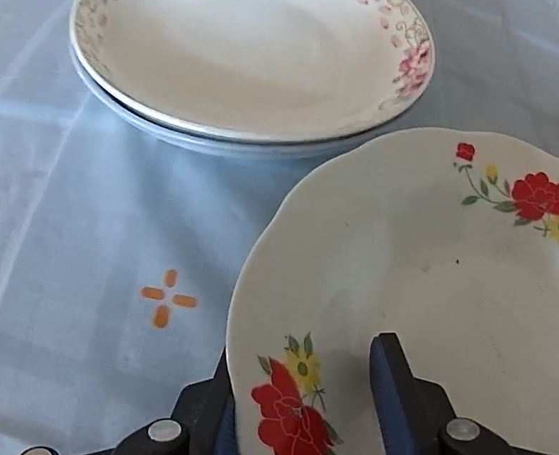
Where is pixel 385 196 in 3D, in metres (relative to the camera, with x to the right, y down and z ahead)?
(0.034, -0.010, 0.139)

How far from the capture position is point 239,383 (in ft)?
0.313

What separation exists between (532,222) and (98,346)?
0.171 meters

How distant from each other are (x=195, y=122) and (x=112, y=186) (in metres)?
0.052

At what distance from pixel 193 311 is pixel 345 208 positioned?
0.216 ft

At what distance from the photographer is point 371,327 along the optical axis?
134 mm

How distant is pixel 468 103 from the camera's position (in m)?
0.237

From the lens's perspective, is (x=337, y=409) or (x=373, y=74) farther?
(x=373, y=74)

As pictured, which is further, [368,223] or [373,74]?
[373,74]

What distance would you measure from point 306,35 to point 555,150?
0.172 meters

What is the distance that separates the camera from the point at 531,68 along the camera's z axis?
0.915 feet

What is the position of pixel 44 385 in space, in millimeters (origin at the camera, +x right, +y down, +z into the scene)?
(-83, 55, 130)

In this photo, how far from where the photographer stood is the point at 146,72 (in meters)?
0.186

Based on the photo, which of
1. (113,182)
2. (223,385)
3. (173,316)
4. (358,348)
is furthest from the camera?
(113,182)

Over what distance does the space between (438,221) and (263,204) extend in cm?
7.0

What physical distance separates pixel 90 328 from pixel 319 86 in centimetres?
15.3

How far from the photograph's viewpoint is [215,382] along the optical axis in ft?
0.314

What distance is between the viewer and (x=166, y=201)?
0.171 meters

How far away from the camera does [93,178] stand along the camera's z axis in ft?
0.559

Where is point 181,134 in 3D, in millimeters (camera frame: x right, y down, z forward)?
(-34, -32, 146)

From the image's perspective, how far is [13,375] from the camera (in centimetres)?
12.9

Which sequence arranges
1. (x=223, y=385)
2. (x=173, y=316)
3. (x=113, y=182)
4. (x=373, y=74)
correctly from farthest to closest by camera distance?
1. (x=373, y=74)
2. (x=113, y=182)
3. (x=173, y=316)
4. (x=223, y=385)

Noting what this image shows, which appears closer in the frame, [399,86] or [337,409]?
[337,409]
